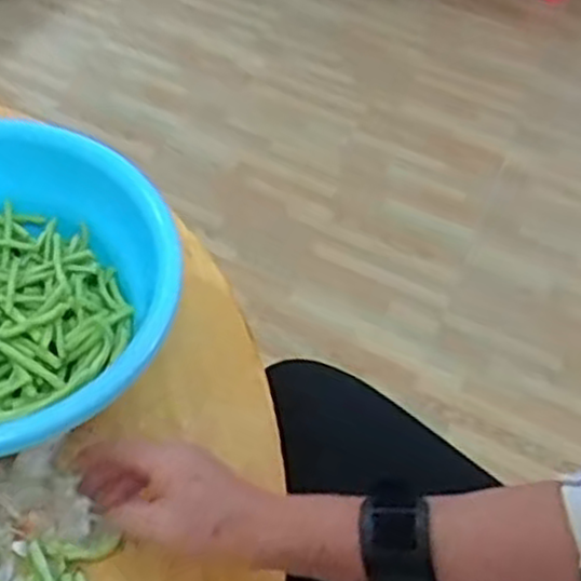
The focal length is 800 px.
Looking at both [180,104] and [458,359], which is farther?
[180,104]

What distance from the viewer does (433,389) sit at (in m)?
1.23

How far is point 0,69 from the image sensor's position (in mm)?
1499

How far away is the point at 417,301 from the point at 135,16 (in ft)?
2.82

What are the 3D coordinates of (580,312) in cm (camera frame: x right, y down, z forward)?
(45.3, 3.1, 133.3)

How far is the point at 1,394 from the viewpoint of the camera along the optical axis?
0.53m

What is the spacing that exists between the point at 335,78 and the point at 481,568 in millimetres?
1325

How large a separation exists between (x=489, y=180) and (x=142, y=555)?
44.62 inches

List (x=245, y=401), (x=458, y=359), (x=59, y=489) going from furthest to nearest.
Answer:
1. (x=458, y=359)
2. (x=245, y=401)
3. (x=59, y=489)

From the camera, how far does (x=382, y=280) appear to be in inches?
51.17

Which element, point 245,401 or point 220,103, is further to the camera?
point 220,103

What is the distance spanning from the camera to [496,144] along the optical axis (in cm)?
154.0

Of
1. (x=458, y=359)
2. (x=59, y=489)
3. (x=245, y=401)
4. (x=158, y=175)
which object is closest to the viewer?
(x=59, y=489)

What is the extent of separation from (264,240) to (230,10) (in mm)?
656

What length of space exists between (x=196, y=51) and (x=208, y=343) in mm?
1121

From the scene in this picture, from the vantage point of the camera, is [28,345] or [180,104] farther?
[180,104]

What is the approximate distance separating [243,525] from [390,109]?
1.23 metres

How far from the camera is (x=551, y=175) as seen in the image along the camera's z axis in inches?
59.89

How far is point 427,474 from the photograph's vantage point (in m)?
0.61

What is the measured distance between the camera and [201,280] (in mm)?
654

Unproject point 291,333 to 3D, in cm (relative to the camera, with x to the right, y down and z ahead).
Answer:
(-0.2, 6.3, 122.8)

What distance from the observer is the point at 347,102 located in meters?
1.58

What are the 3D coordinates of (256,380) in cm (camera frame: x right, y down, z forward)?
(-2.8, 6.9, 62.8)
